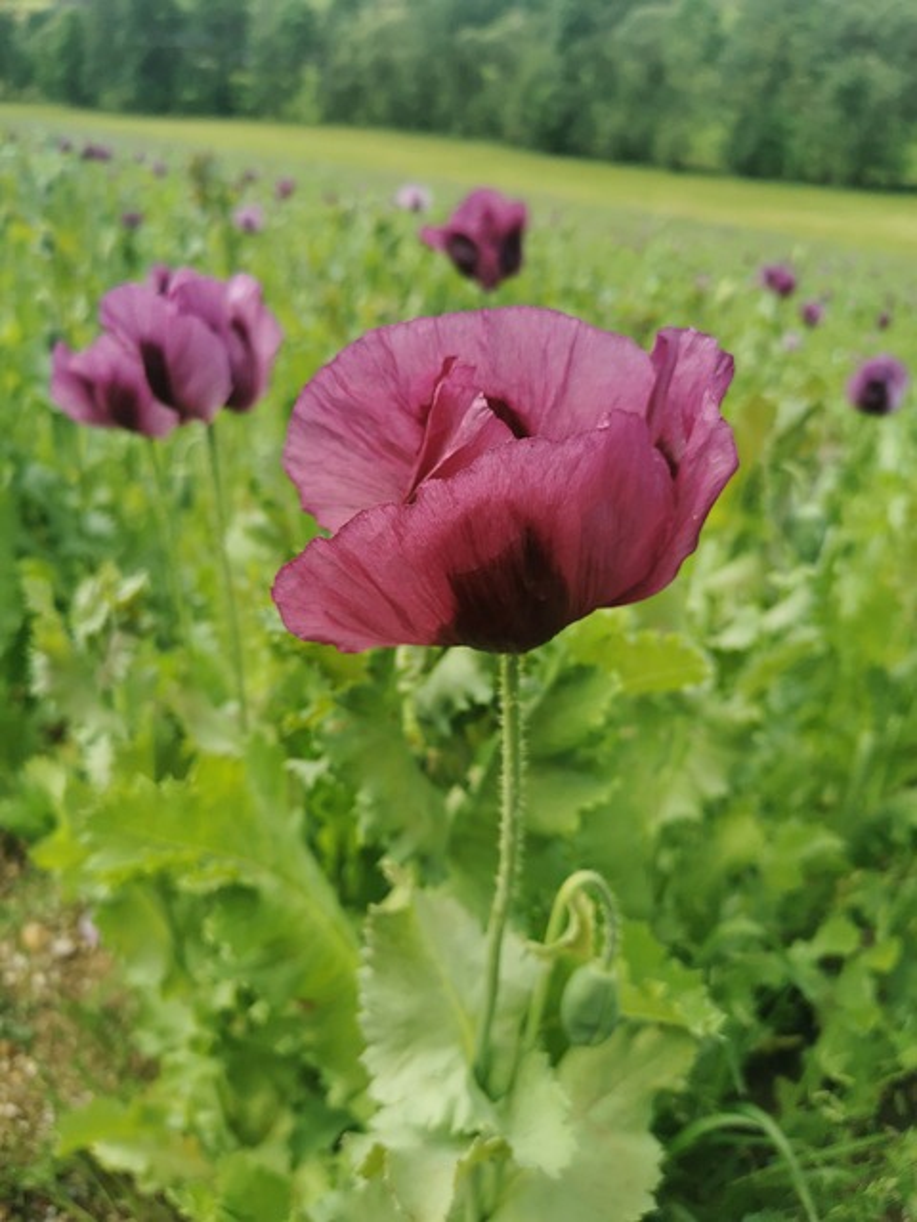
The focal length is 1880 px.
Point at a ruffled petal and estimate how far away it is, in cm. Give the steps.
Pixel: (491, 547)
Opposite edges: (285, 619), (671, 485)
Apparent size = √((671 − 285)² + (619 − 485)²) = 409 px
Physical size ≈ 7.9 cm
Distance from the camera = focal length × physical size / apparent size = 1880 × 7.9 / 409 = 36.3 cm
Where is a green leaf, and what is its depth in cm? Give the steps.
Pixel: (251, 854)
Opposite edges: (144, 778), (358, 1079)
Apparent size = √((358 − 144)² + (1079 − 778)²) = 369 px
Physical size ≈ 11.0 cm
Distance from the camera = focal length × physical size / apparent size = 1880 × 11.0 / 369 = 56.0 cm
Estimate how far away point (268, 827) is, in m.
0.56
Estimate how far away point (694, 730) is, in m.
0.71
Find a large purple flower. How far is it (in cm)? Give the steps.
Pixel: (499, 476)
Opposite edges: (277, 575), (717, 411)
Apparent size = √((717 − 277)² + (575 − 411)²) = 470 px
Physical size ≈ 9.3 cm
Distance from the camera = focal length × physical size / apparent size = 1880 × 9.3 / 470 = 37.2 cm
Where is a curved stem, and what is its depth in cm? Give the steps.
Pixel: (505, 852)
Opposite edges: (486, 1085), (520, 657)
Apparent size = √((520 − 486)² + (1085 − 657)²) = 429 px
Physical size ≈ 9.3 cm
Distance from the camera = focal length × physical size / apparent size = 1880 × 9.3 / 429 = 40.8 cm
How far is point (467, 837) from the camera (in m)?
0.58
